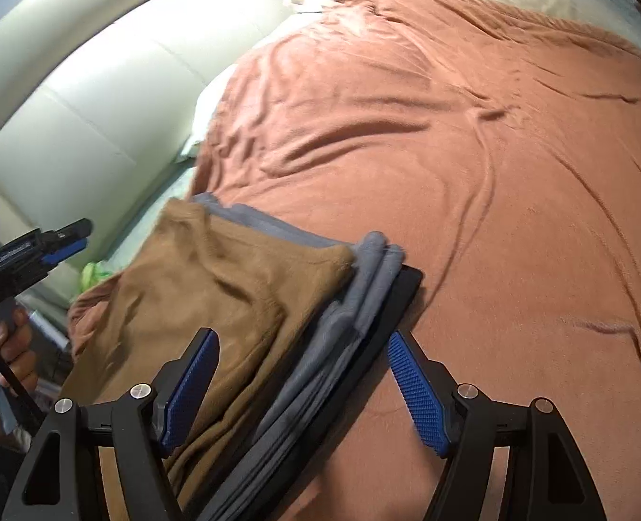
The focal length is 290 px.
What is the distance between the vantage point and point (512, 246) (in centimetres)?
19.0

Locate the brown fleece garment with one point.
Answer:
(223, 287)

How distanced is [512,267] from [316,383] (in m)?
0.154

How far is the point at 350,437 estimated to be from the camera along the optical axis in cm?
15.4

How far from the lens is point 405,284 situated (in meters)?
0.182

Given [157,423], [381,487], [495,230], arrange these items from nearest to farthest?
[157,423] < [381,487] < [495,230]

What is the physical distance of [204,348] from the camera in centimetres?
9.4

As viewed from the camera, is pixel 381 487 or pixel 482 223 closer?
pixel 381 487

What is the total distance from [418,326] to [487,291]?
5.4 cm

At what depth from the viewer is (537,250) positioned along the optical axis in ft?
0.590

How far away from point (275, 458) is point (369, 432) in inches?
2.20

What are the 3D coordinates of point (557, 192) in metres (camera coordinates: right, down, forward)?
(0.210, -0.058, 0.197)

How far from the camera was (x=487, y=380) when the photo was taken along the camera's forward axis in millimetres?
146

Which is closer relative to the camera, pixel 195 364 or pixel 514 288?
pixel 195 364

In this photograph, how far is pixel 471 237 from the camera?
209 mm

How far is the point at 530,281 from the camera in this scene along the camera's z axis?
0.170m

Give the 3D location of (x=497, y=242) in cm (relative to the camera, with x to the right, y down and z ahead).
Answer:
(13.3, -1.3, 19.7)

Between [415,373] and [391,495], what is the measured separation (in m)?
0.097
